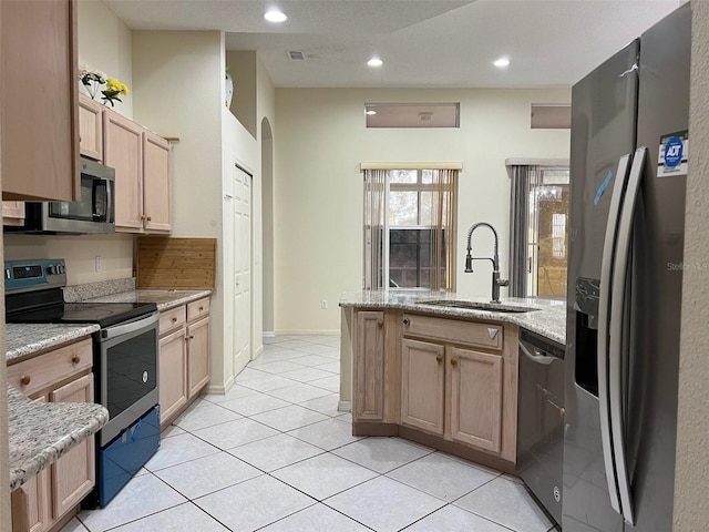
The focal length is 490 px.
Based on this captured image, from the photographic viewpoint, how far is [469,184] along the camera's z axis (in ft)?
21.3

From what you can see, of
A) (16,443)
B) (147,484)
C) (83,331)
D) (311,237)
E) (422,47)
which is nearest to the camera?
(16,443)

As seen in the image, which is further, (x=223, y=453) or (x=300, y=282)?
(x=300, y=282)

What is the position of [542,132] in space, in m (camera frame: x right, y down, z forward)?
(2.49, -1.77, 6.48)

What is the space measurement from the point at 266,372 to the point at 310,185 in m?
2.76

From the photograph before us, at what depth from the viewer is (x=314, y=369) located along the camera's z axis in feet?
16.0

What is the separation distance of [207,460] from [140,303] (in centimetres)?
102

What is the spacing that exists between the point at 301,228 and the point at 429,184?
1.80 m

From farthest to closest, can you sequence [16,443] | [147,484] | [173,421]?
[173,421]
[147,484]
[16,443]

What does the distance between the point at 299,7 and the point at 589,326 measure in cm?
307

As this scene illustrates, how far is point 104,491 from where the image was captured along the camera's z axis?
2305 millimetres

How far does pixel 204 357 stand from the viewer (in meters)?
3.88

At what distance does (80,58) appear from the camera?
3.18 meters

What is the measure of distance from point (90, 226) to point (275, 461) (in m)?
1.71

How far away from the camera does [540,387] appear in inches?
88.1

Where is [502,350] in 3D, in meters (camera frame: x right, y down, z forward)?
(0.77, 0.44, 2.55)

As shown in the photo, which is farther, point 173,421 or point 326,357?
point 326,357

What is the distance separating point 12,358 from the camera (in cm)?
169

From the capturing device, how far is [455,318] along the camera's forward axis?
108 inches

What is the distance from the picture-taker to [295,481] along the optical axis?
102 inches

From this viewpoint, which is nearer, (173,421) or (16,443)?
(16,443)

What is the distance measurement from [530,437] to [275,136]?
5.19m

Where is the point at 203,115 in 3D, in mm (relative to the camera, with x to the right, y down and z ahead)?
(-1227, -1218, 3959)
